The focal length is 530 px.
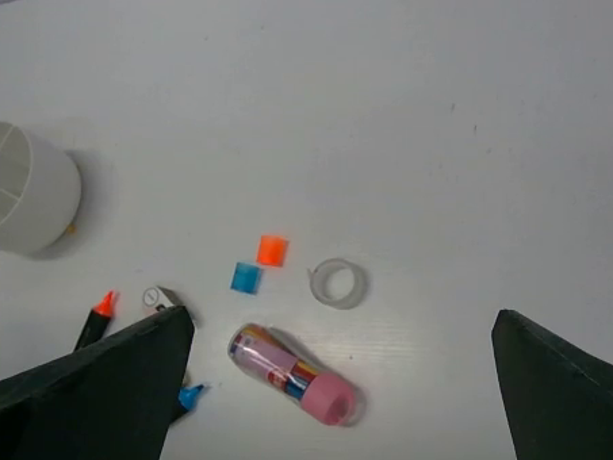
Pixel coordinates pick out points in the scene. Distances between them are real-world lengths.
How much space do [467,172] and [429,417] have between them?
0.801 ft

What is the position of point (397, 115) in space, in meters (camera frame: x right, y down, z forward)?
(0.100, -0.125, 0.580)

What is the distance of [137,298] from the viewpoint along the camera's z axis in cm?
64.1

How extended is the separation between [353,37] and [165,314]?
1.832ft

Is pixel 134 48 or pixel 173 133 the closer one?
pixel 173 133

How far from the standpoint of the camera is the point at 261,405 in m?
0.55

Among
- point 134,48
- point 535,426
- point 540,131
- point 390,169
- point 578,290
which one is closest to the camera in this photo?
point 535,426

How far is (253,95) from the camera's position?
0.66 meters

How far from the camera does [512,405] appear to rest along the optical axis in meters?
0.12

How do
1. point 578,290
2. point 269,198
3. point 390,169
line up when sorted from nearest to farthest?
point 578,290 → point 390,169 → point 269,198

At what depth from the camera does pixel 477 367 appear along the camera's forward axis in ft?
1.56

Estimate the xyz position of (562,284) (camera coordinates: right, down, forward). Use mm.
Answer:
(236, 50, 466)

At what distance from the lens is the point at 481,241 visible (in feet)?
1.66

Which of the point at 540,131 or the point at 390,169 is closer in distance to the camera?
the point at 540,131

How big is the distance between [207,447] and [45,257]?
339 millimetres

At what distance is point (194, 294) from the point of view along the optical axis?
0.61 m

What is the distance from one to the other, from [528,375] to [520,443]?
0.71 inches

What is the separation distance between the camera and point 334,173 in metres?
0.59

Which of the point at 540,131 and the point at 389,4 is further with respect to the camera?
the point at 389,4

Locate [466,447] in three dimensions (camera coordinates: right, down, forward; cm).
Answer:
(14.4, 19.6, 45.9)

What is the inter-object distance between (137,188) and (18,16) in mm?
412

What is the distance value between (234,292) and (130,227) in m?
0.17

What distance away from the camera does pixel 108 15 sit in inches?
31.58
